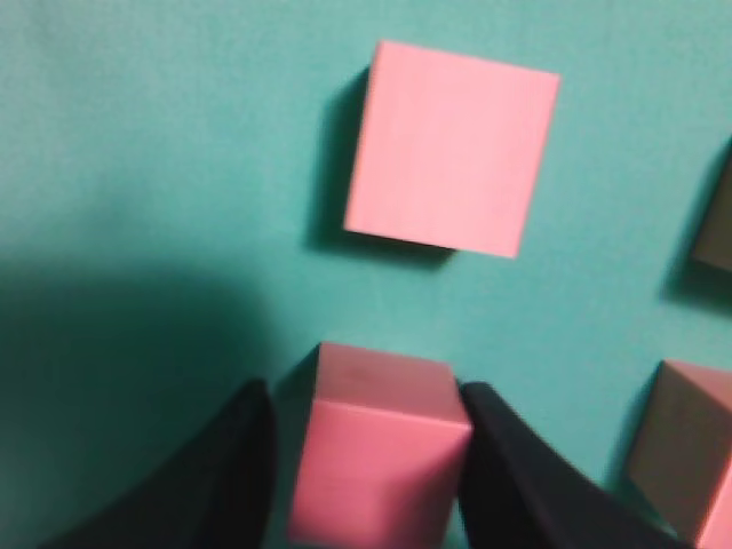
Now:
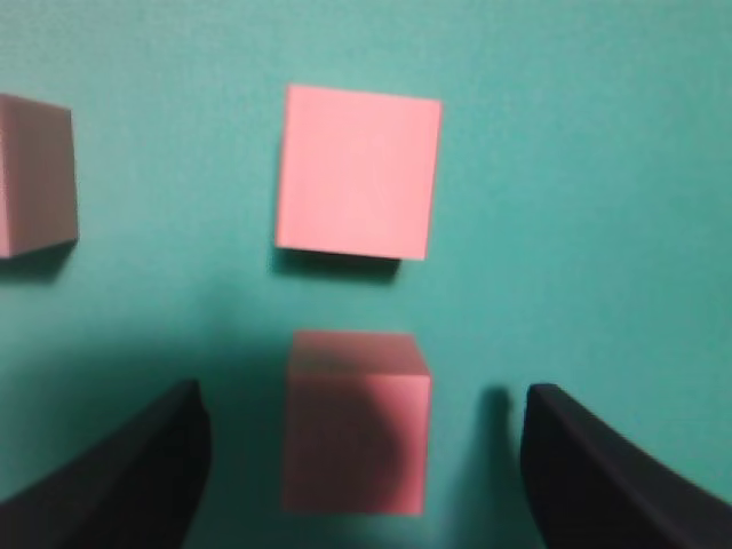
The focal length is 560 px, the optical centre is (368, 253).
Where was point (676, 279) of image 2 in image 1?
out of view
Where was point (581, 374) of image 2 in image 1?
out of view
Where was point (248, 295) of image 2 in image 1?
[626, 318]
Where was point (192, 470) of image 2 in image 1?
on the gripper
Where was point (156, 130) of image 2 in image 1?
[588, 135]
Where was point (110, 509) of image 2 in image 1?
on the gripper
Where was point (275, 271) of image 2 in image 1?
[660, 298]
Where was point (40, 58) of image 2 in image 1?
[494, 40]
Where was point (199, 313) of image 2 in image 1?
[571, 328]
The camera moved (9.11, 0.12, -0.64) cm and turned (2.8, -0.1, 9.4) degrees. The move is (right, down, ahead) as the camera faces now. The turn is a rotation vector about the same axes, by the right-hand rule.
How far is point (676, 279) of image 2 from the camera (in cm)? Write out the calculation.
Same point in image 1: out of view, so can't triangulate
Estimated depth ~ 14.4 cm
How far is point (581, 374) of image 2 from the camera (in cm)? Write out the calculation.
Same point in image 1: out of view, so can't triangulate
Estimated depth ~ 14.6 cm
